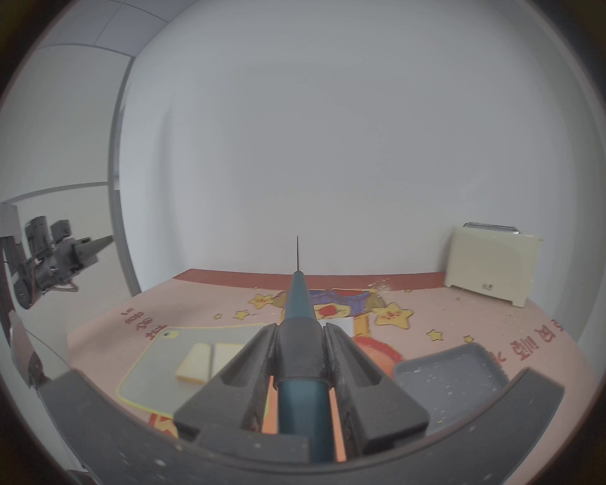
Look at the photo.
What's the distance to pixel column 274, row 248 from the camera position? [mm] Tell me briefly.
From the viewpoint of this photo, pixel column 274, row 248 is 546 mm away.

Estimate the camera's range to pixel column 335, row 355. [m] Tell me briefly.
The camera is separated from pixel column 335, row 355 by 0.064 m.

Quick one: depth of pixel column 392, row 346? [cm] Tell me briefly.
The estimated depth of pixel column 392, row 346 from the camera is 21.5 cm.

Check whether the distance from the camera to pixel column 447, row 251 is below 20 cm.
nope

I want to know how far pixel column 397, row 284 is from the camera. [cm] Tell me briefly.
The z-distance from the camera to pixel column 397, row 284 is 39.8 cm.

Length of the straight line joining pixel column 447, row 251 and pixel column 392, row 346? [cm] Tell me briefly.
Pixel column 447, row 251 and pixel column 392, row 346 sit about 37.0 cm from each other.

